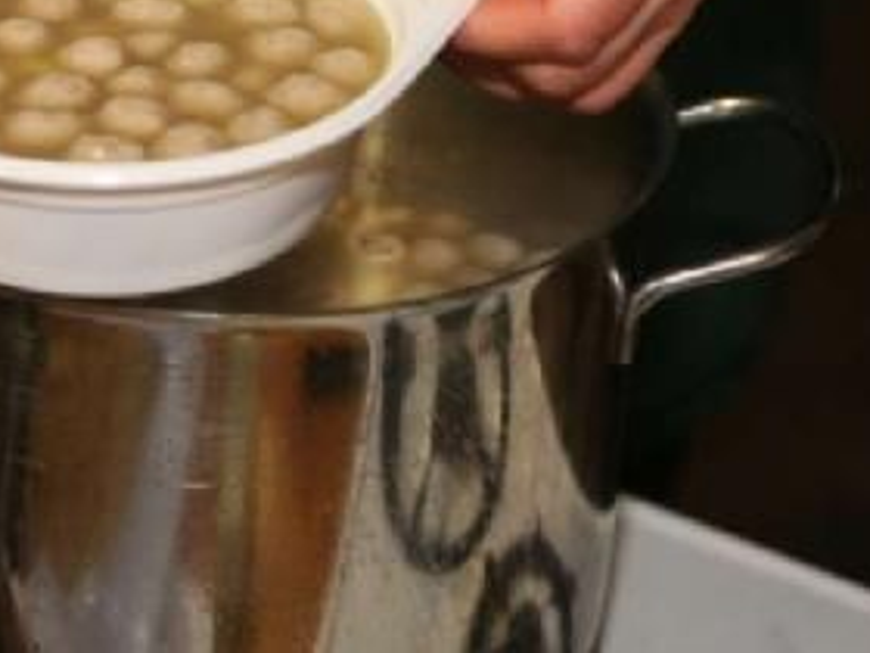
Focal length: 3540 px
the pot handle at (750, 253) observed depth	91.4 cm
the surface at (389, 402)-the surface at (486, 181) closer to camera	the surface at (389, 402)
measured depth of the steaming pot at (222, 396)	83.0 cm
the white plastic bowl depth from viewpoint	80.9 cm
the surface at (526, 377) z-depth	86.4 cm
